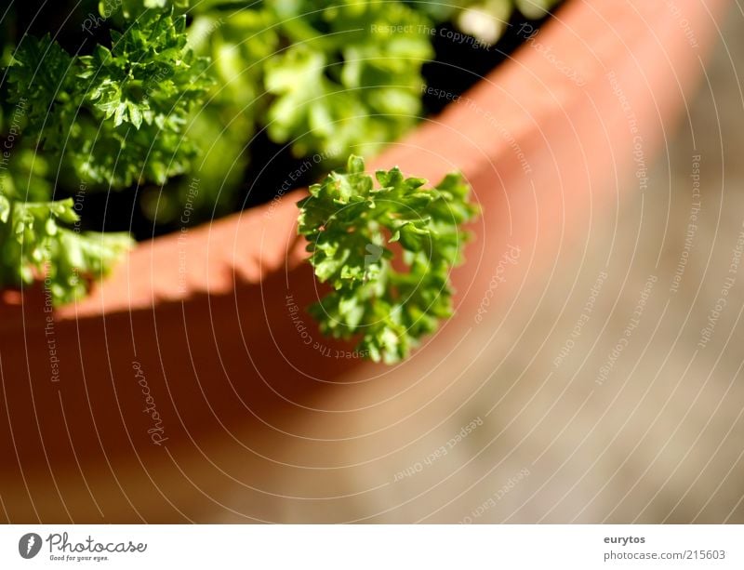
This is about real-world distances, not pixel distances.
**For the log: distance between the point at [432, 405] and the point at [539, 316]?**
1.7 in

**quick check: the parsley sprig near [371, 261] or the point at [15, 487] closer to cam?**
The nearer one is the parsley sprig near [371, 261].

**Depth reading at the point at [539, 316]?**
Looks like 13.2 in.

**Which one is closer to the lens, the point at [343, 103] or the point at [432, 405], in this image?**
the point at [343, 103]

